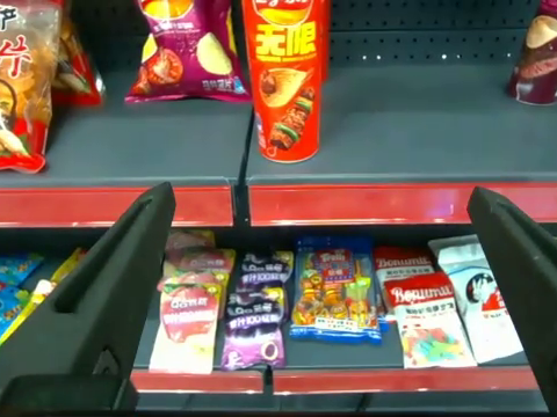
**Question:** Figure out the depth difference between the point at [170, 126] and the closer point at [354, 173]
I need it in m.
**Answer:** 0.096

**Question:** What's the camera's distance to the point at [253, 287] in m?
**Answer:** 0.742

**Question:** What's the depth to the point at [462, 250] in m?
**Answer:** 0.714

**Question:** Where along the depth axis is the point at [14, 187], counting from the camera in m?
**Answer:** 0.392

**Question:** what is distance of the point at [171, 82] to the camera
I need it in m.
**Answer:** 0.495

